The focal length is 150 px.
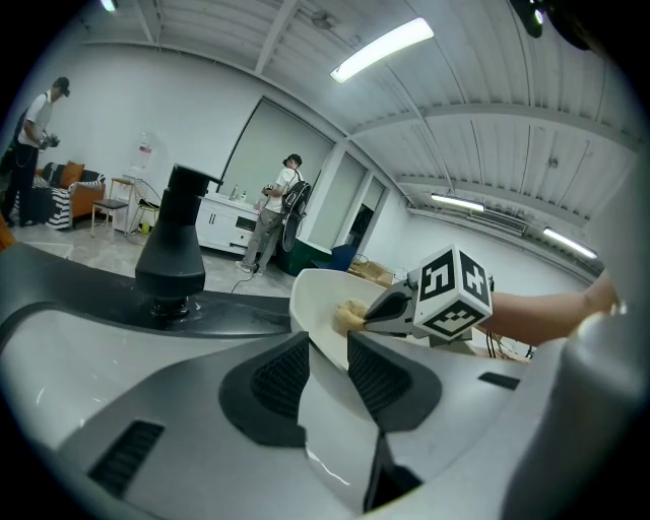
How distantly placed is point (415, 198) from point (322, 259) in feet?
11.892

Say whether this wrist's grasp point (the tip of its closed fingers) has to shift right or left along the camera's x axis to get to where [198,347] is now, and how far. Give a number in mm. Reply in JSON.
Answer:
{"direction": "left", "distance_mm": 162}

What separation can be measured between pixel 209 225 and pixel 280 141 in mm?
1801

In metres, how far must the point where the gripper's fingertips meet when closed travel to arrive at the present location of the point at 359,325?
0.176

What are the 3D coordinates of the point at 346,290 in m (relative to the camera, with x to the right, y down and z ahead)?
(0.041, 0.072, 0.329)

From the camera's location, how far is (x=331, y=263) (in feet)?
7.736

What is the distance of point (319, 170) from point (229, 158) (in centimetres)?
160.6

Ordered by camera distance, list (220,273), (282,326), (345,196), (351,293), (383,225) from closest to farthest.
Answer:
(282,326) → (351,293) → (220,273) → (345,196) → (383,225)

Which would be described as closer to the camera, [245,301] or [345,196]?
[245,301]

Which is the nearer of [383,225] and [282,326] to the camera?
[282,326]

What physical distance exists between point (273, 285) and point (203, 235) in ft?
3.701

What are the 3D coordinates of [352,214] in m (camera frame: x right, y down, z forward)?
(0.560, -0.975, 3.332)

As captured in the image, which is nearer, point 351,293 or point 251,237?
point 351,293

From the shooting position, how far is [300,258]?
2.331 meters

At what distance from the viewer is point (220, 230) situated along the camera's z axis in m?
1.718

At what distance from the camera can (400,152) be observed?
8.203ft

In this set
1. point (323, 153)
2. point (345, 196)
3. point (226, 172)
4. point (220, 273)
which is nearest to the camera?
point (220, 273)

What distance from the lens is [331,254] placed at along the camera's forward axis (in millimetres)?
2414

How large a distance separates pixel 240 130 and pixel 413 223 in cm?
485.6

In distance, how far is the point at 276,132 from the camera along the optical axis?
2.065 metres

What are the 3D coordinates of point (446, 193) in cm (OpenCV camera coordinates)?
(247.7, -135.8, 259.2)

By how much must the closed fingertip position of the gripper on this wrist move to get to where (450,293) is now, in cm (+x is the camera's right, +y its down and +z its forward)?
(10.8, -2.0, 1.0)

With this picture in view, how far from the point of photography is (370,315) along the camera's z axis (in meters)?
0.264

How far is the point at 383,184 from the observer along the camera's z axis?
3.535 meters

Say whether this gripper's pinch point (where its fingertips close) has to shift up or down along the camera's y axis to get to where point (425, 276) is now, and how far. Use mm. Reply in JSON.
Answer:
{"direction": "up", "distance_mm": 30}

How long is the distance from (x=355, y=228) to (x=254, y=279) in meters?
2.837

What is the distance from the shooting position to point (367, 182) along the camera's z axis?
10.559 ft
